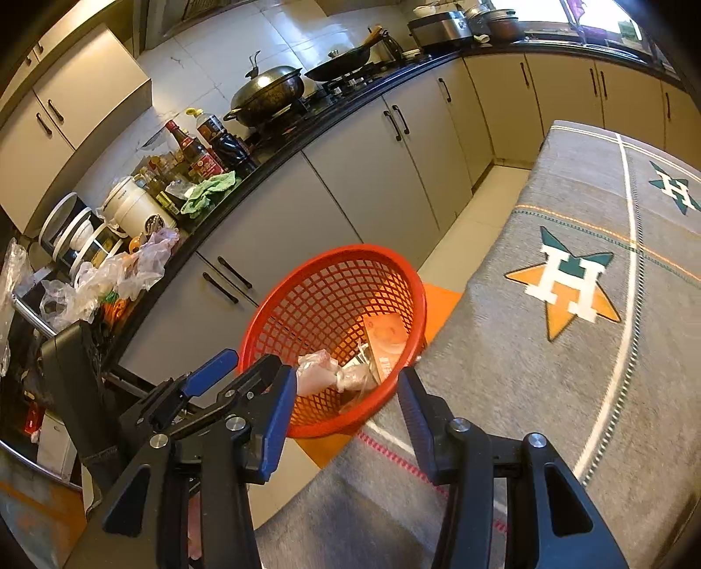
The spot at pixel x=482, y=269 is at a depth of 19.9 cm.
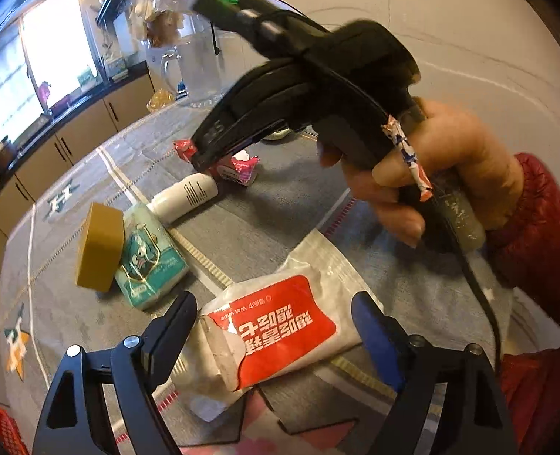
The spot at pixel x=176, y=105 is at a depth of 44.2 cm.
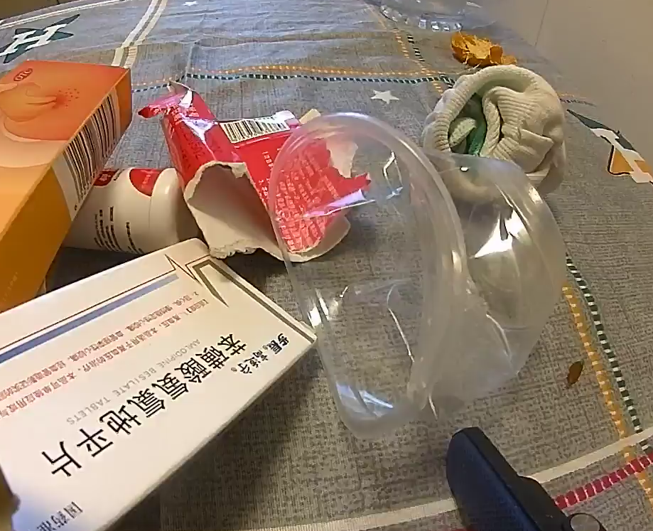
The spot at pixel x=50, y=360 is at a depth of 7.4 cm.
